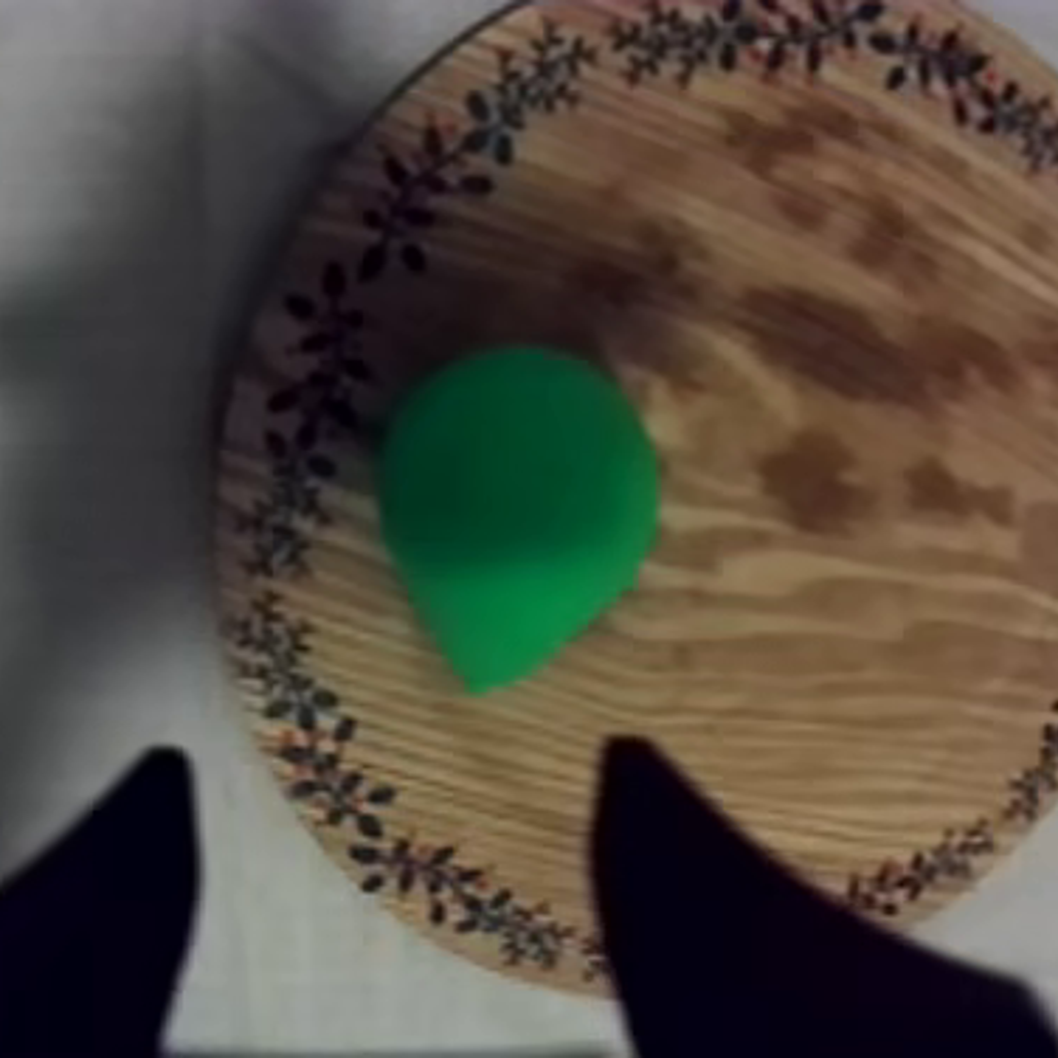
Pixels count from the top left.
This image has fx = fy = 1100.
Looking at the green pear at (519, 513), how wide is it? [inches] 2.4 in.
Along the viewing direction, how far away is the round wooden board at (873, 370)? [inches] 11.0 in.
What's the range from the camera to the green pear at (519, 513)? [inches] 8.9 in.
